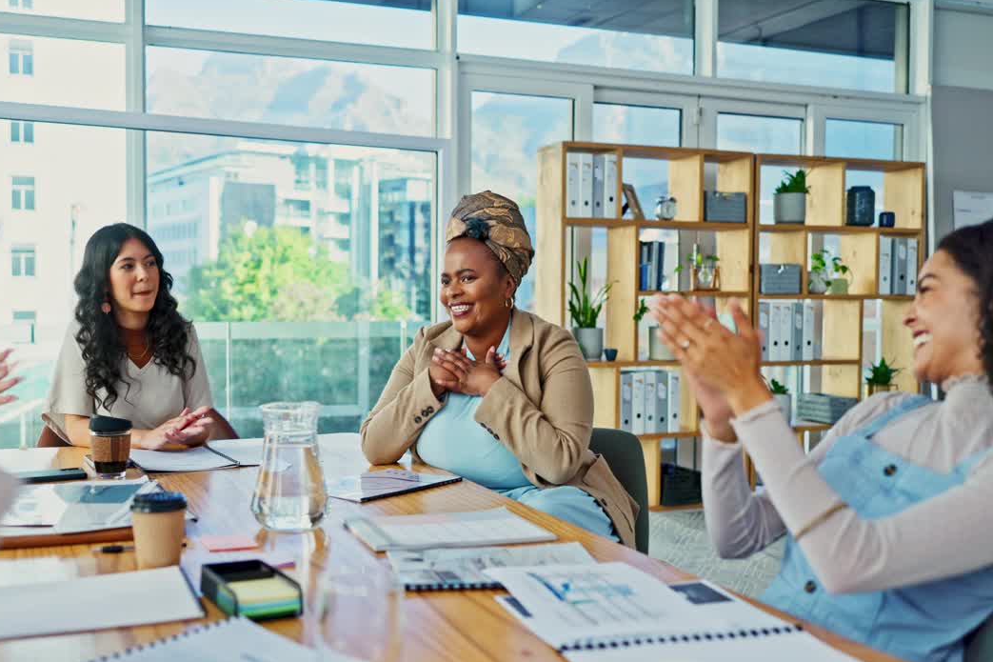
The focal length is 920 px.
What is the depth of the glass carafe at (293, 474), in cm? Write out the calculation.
Opposite edges: (289, 401), (289, 532)
True size ≈ 21.3 cm
Apparent size = 532 - 401 = 131 px
Depth = focal length × true size / apparent size = 920 × 21.3 / 131 = 149.6 cm
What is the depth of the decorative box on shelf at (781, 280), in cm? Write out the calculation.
Opposite edges: (759, 278), (802, 278)
True size ≈ 25.1 cm
Apparent size = 802 - 759 = 43 px
Depth = focal length × true size / apparent size = 920 × 25.1 / 43 = 537.0 cm
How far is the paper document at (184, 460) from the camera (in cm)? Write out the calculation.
Opposite edges: (133, 464), (232, 460)
True size ≈ 24.1 cm
Apparent size = √((232 - 133)² + (464 - 460)²) = 99 px
Depth = focal length × true size / apparent size = 920 × 24.1 / 99 = 224.0 cm
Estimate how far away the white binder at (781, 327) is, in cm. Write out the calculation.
Opposite edges: (781, 301), (781, 361)
True size ≈ 35.2 cm
Apparent size = 361 - 301 = 60 px
Depth = focal length × true size / apparent size = 920 × 35.2 / 60 = 539.7 cm
